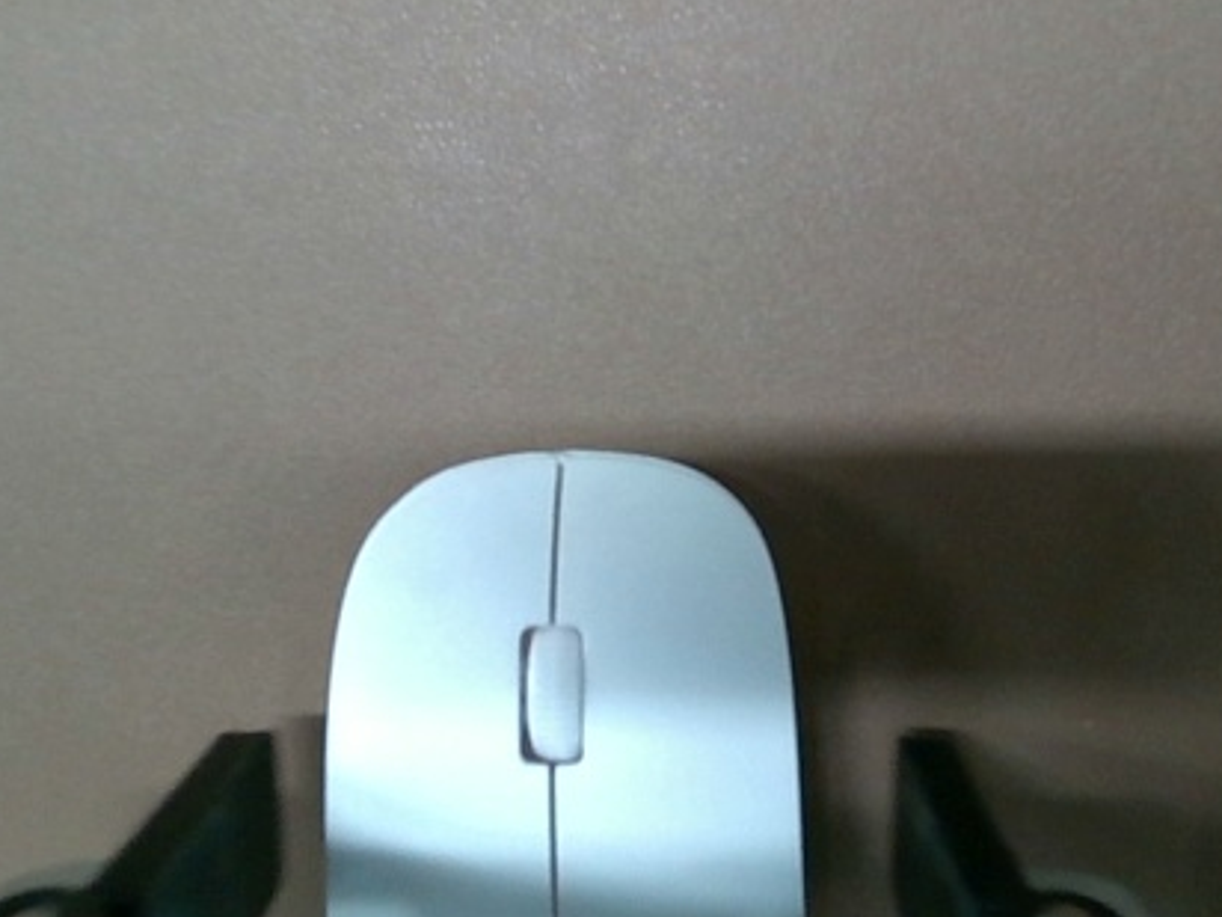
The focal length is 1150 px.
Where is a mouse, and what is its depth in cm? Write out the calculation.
Pixel: (567, 755)
Endpoints: (327, 744), (796, 744)
Span in the image = 796 - 327 = 469 px
Real span ≈ 5.7 cm
Distance = focal length * real span / span in the image = 1150 * 5.7 / 469 = 14.0 cm
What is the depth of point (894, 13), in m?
0.146
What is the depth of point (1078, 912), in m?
0.106
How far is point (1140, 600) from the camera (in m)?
0.147
